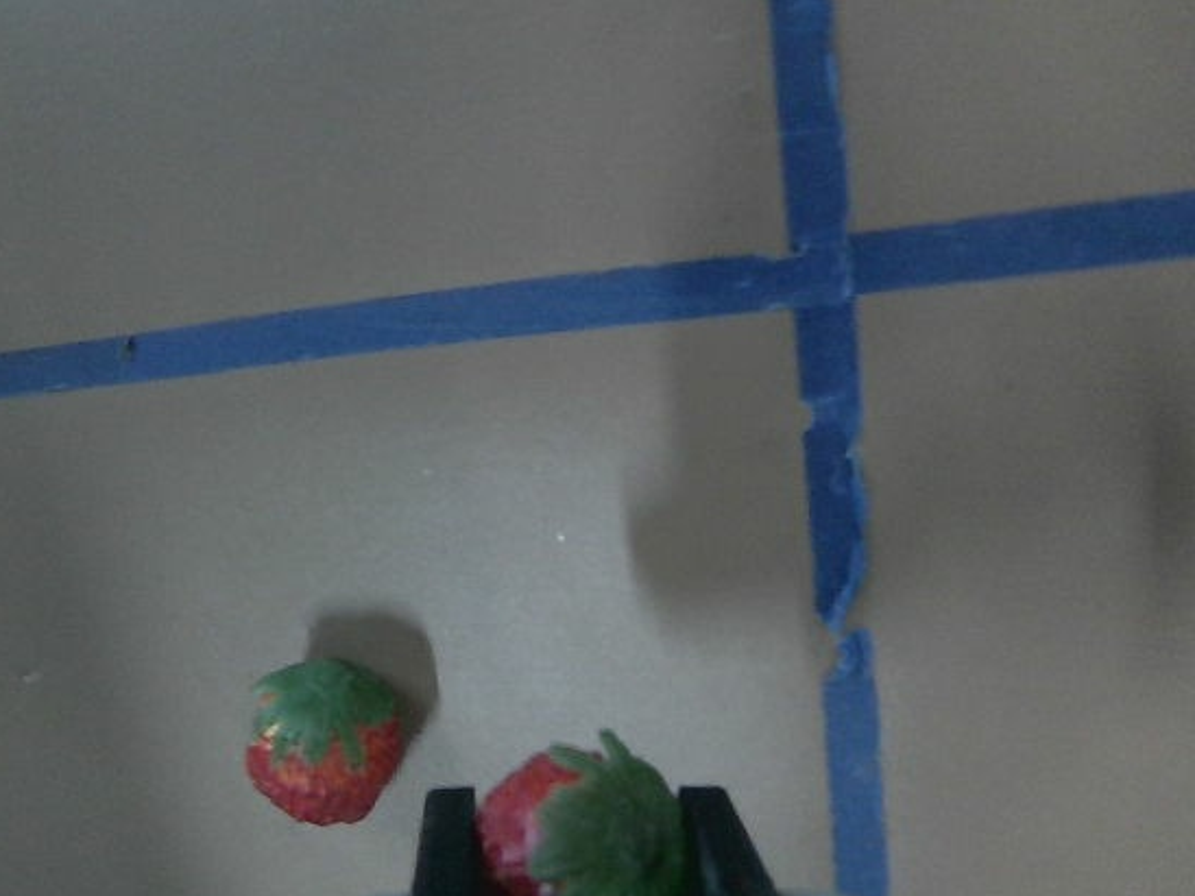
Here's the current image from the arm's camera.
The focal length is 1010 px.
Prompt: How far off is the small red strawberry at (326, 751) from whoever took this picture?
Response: 19.6 cm

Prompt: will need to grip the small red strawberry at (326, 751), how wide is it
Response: 3.0 cm

